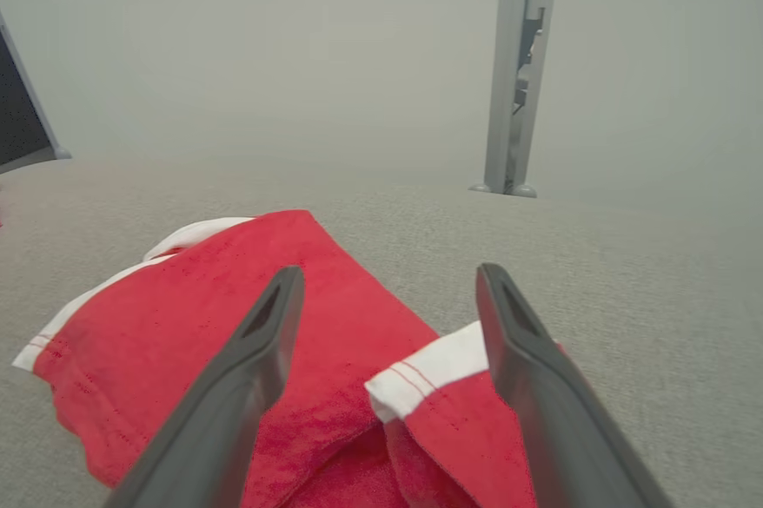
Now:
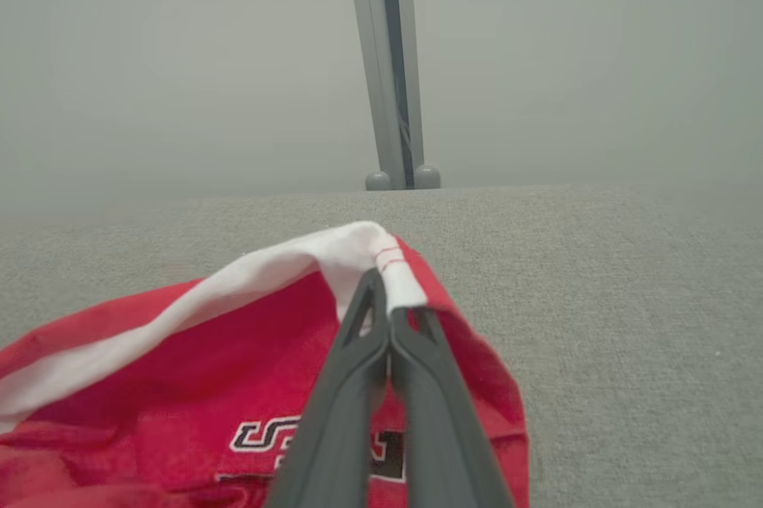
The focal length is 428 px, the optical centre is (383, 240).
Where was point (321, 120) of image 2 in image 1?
[440, 132]
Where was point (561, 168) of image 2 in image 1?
[653, 209]
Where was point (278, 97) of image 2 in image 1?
[408, 108]
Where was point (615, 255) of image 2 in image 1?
[717, 268]
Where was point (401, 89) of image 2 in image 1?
[518, 116]
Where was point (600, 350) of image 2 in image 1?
[705, 325]
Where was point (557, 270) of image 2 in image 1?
[669, 270]
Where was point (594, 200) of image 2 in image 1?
[699, 228]
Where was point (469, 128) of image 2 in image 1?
[573, 160]
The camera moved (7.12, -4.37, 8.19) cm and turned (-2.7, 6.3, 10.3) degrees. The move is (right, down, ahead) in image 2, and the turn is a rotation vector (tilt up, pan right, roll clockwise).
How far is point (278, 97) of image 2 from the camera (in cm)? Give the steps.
In image 1: (408, 108)
Lens distortion: small
Without the rotation = (408, 108) rotated by (2.7, -6.3, -10.3) degrees = (335, 87)
Disparity in x = 335 - 278 = 57 px
Pixels from centre = 335 - 383 = -48 px
Depth = (focal length * move right - pixels from centre * move ahead) / disparity = (428 * 7.12 - (-48) * 8.19) / 57 = (3047.36 - (-393.12)) / 57 = 3440.48 / 57 = 60.4 cm
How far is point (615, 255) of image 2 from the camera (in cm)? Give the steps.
In image 1: (717, 268)
Lens distortion: small
Without the rotation = (717, 268) rotated by (2.7, -6.3, -10.3) degrees = (645, 195)
Disparity in y = 195 - 255 = -60 px
Pixels from centre = 195 - 240 = -45 px
Depth = (focal length * move down - pixels from centre * move ahead) / disparity = (428 * (-4.37) - (-45) * 8.19) / (-60) = (-1870.36 - (-368.55)) / (-60) = -1501.81 / (-60) = 25.0 cm
